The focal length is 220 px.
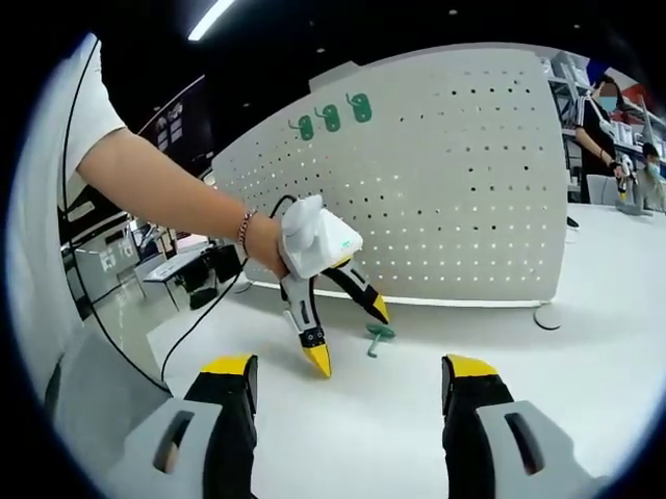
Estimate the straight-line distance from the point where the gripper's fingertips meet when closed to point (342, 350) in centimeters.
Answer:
17.8

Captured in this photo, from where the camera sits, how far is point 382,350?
10.65 inches

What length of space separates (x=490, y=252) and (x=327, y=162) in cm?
27.8

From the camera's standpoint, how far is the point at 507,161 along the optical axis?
200 millimetres

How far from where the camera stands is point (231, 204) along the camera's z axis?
0.245 m

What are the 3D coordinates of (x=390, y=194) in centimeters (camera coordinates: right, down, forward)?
(6.3, -8.5, 29.9)

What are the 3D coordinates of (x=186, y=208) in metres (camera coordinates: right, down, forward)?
(-0.181, -0.053, 0.199)

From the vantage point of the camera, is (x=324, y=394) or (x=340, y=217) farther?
(x=340, y=217)

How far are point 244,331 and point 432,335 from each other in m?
0.336

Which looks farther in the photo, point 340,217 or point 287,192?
point 287,192

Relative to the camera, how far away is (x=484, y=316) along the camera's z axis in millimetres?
270

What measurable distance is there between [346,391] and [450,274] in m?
0.217

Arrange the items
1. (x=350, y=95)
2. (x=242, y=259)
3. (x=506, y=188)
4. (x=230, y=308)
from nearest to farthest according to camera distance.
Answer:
(x=506, y=188) → (x=350, y=95) → (x=230, y=308) → (x=242, y=259)

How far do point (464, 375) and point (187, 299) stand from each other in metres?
0.781

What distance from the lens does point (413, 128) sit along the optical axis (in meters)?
0.243

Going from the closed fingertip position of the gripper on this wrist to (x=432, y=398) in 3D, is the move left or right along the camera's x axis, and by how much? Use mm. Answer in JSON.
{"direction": "right", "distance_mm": 79}

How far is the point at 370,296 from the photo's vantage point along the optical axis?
30.3 cm

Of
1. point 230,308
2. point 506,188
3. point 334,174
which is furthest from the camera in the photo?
point 230,308

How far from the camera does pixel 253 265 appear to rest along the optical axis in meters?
0.552

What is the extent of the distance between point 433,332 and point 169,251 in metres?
5.382

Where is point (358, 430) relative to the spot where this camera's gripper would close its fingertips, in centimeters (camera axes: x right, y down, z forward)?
(0.1, 11.8, 3.9)

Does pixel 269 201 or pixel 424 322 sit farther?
pixel 269 201

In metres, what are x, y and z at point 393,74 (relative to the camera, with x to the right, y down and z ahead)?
(0.064, -0.244, 0.217)

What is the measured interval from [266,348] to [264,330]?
0.192ft

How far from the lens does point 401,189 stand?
28.8 cm

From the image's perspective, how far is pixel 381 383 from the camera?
0.221 metres

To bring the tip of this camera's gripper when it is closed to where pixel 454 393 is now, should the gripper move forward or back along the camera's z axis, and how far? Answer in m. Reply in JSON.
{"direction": "back", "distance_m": 0.061}
